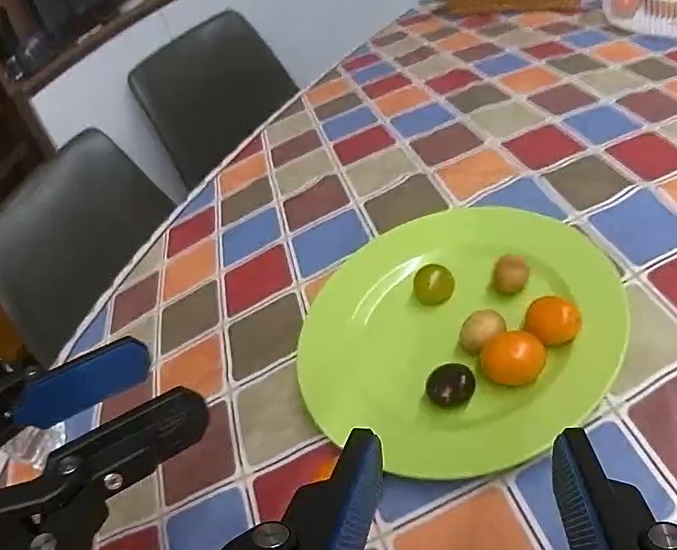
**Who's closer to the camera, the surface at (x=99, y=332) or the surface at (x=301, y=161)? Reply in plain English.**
It's the surface at (x=99, y=332).

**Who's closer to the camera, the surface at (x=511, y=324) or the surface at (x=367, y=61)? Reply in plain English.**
It's the surface at (x=511, y=324).

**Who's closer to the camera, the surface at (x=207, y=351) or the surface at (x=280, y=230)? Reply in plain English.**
It's the surface at (x=207, y=351).

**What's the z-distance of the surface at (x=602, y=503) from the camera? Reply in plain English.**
Roughly 0.077 metres.

